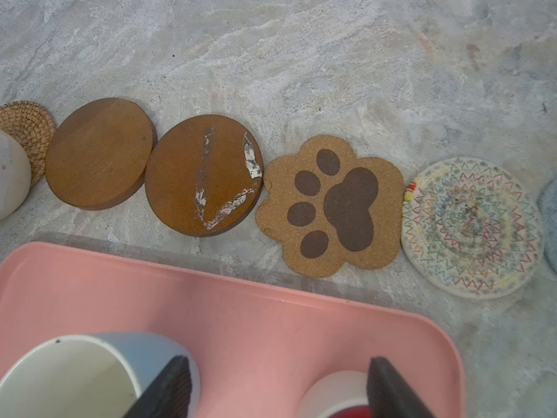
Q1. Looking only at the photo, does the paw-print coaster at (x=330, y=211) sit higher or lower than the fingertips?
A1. The paw-print coaster at (x=330, y=211) is higher in the photo.

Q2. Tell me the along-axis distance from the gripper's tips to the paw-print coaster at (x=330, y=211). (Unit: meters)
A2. Estimated 0.171 meters.

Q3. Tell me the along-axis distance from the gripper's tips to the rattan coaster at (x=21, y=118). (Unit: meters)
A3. Estimated 0.269 meters.

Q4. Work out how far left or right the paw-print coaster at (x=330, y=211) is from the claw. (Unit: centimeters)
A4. Best guess: 4.0 centimeters to the right.

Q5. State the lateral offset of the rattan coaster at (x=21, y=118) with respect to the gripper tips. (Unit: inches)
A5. 11.2 inches to the left or so.

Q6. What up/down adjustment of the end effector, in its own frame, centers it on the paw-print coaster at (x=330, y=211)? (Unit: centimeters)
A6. The gripper should go 4.0 centimeters down.

